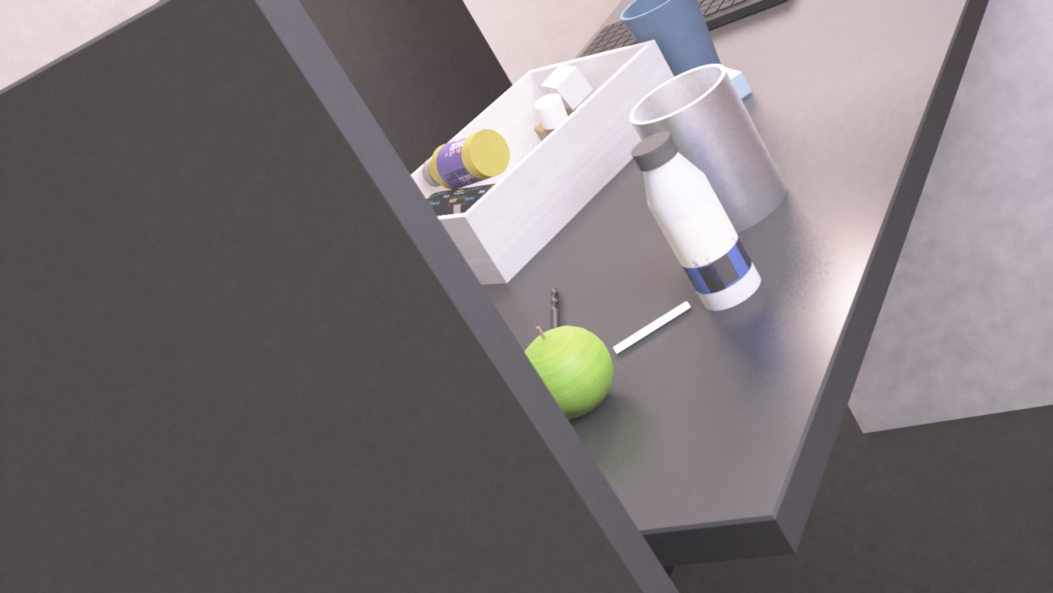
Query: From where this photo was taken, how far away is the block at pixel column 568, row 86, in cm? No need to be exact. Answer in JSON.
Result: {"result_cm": 136}
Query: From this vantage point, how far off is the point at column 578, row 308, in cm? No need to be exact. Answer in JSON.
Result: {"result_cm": 107}
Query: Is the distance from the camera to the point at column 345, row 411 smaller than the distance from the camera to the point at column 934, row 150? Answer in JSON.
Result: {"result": true}
